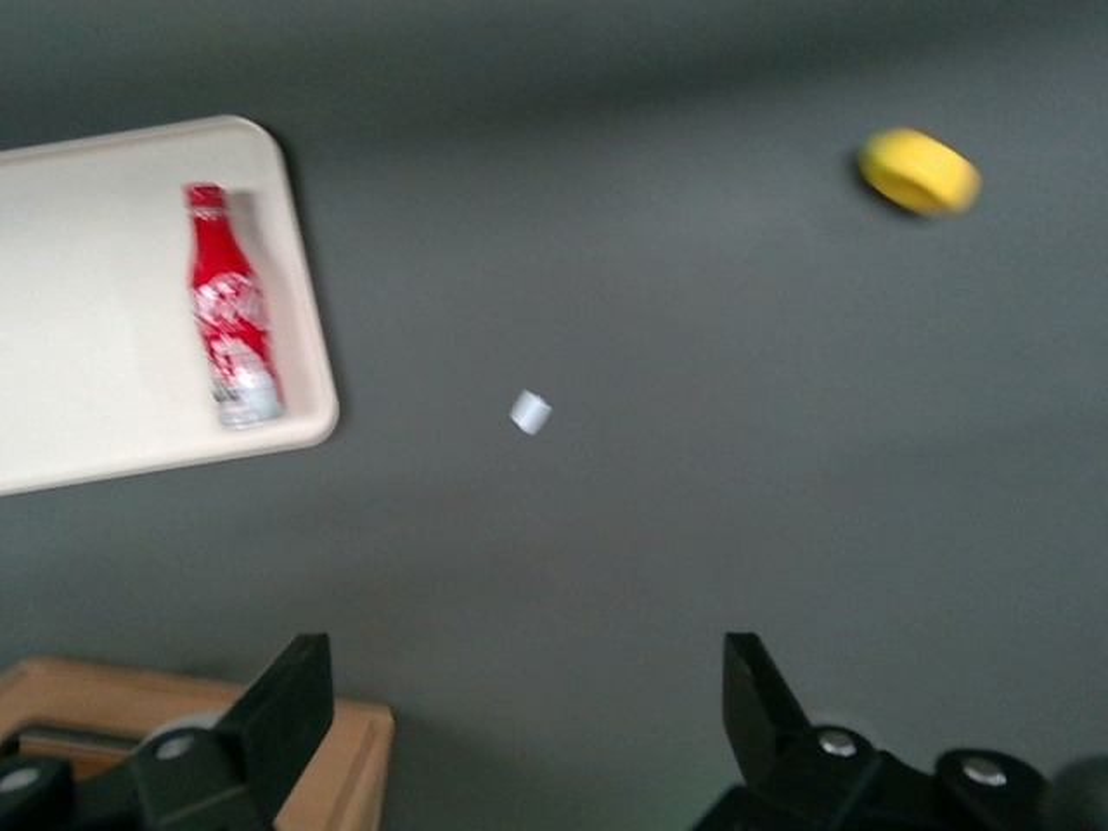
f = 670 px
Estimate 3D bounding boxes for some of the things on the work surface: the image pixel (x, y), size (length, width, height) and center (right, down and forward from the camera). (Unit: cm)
yellow object: [914, 170]; [12.0, 5.2, 5.1]; [30.4, -19.4, 54.1] cm

